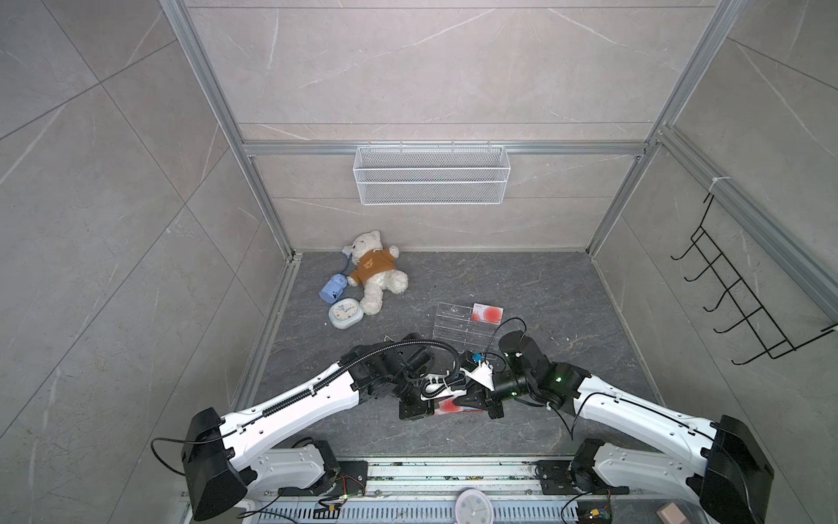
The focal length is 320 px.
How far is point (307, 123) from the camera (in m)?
0.890
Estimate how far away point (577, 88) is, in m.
0.828
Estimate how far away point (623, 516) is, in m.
0.709
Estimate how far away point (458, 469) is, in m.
0.771
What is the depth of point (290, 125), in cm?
90.1
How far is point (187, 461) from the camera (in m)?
0.439
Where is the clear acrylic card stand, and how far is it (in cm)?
(454, 320), 96.9 cm
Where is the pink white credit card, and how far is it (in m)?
(480, 312), 0.944 m
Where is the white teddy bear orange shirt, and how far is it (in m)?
(374, 271), 1.067 m
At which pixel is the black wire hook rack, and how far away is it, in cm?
(717, 260), 73.9 cm
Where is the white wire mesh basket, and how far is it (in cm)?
(397, 179), 90.1 cm
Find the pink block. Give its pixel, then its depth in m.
(670, 513), 0.690 m
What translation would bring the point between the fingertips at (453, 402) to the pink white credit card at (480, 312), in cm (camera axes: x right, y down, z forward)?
10.0, -17.6, 23.1
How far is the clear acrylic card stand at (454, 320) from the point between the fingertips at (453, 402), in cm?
29.8
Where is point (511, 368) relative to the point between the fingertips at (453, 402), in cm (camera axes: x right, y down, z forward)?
11.0, -9.6, -7.3
